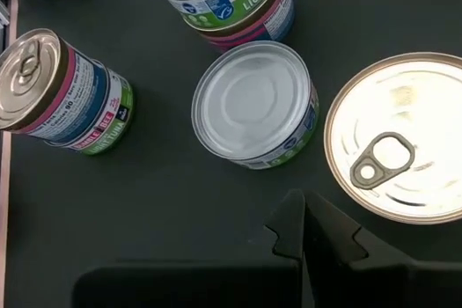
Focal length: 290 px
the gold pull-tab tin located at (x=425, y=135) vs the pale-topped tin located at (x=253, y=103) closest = the gold pull-tab tin
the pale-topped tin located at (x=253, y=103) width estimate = 87 millimeters
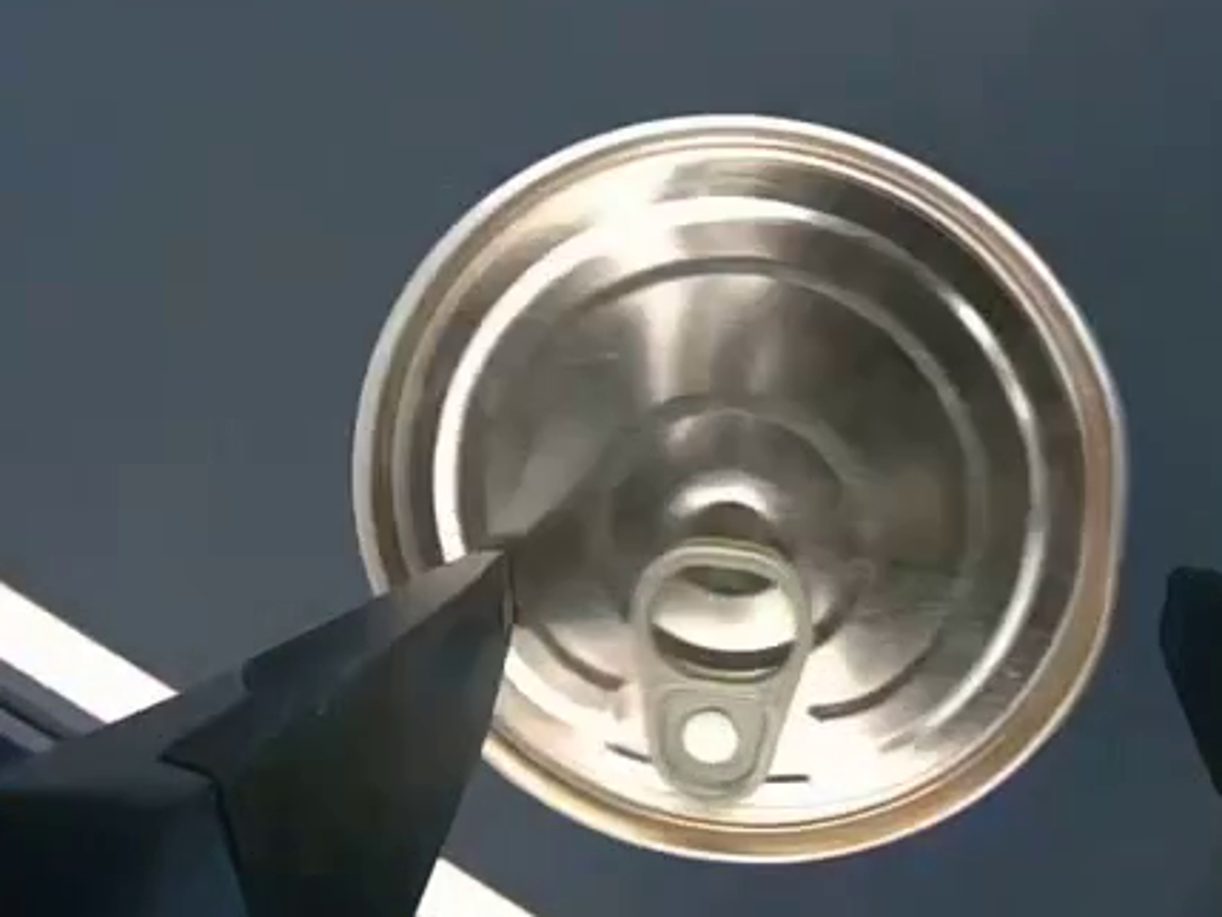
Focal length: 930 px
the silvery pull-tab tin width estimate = 86 millimeters
